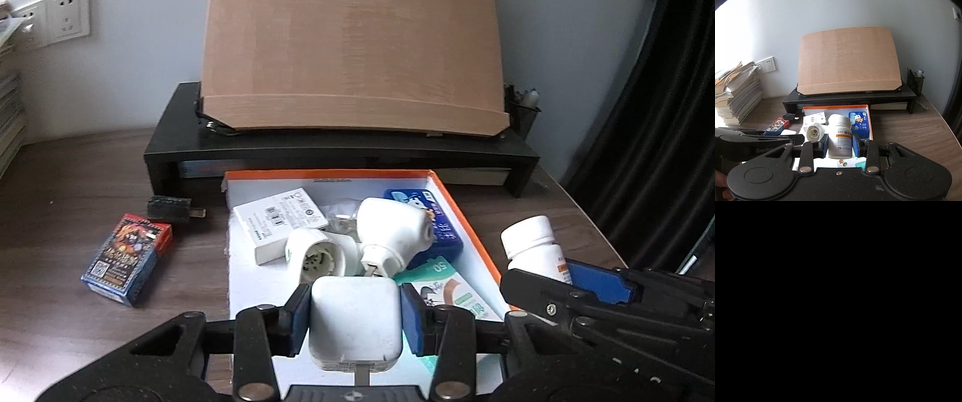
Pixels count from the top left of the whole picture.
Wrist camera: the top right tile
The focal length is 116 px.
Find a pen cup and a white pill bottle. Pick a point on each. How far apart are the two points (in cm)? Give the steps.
Pen cup: pixel (915, 82), depth ≈ 44.2 cm
White pill bottle: pixel (840, 137), depth ≈ 12.9 cm
Gap in the image plane ≈ 38.8 cm
Depth gap = 44.2 - 12.9 = 31.3 cm
Straight-line distance = √(gap in the image plane² + depth gap²) = √(38.8² + 31.3²) = 49.9 cm
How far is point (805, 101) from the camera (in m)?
0.396
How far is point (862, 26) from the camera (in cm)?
38.7
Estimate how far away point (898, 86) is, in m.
0.359
